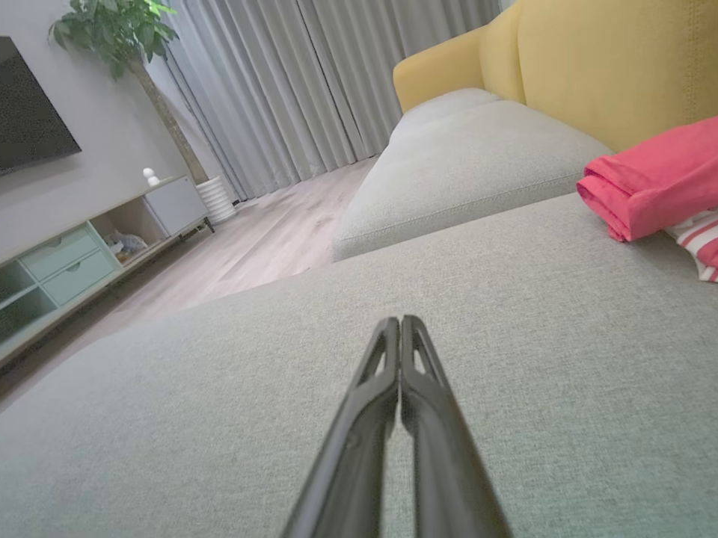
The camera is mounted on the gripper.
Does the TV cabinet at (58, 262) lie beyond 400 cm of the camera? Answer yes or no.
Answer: no
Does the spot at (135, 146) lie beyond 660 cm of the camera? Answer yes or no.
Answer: no
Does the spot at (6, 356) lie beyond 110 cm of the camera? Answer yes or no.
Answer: yes
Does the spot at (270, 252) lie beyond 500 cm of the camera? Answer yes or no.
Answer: no
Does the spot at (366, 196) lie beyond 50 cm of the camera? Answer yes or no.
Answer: yes
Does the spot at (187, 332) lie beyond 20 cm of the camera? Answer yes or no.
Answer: yes
